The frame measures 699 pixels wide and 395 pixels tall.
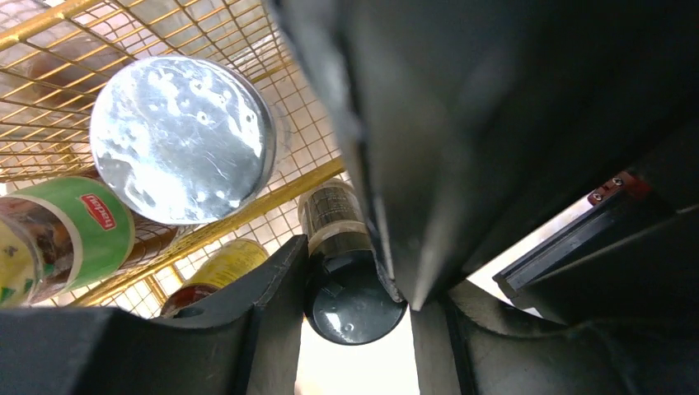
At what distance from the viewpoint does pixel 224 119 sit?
0.12m

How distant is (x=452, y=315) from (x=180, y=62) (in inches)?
4.23

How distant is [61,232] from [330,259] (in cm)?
8.3

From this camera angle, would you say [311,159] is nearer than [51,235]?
No

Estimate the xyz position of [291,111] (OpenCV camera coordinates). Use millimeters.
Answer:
(-52, -70, 288)

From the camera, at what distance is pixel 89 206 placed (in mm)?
121

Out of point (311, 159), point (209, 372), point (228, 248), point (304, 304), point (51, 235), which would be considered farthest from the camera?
point (311, 159)

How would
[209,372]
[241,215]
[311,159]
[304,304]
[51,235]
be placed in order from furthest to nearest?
[311,159] → [241,215] → [304,304] → [51,235] → [209,372]

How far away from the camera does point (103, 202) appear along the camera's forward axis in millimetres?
127

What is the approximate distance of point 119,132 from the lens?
11.2cm

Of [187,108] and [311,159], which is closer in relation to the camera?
[187,108]

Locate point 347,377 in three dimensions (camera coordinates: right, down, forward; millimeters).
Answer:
(-8, 175, 345)

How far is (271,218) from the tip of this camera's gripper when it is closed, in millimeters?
174

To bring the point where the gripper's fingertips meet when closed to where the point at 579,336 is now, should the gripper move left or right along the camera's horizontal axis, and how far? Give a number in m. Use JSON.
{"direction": "right", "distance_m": 0.024}

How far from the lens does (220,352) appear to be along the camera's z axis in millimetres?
52

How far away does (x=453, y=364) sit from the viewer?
7.3 centimetres

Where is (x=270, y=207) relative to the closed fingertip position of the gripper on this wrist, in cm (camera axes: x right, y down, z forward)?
(-3.7, -1.5, 0.6)

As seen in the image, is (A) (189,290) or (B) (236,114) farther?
(A) (189,290)

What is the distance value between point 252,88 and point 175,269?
23.9 centimetres

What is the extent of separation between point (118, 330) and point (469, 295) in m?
0.07

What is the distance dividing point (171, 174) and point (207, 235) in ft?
0.14

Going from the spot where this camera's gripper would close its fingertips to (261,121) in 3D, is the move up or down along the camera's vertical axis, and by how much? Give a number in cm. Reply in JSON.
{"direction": "up", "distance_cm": 4.5}

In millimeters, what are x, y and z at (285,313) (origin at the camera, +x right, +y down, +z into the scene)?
(-19, 32, 96)

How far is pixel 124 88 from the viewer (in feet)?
0.36

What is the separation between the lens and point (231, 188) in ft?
0.39

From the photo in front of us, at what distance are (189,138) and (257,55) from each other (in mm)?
183

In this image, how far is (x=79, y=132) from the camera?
0.780 feet
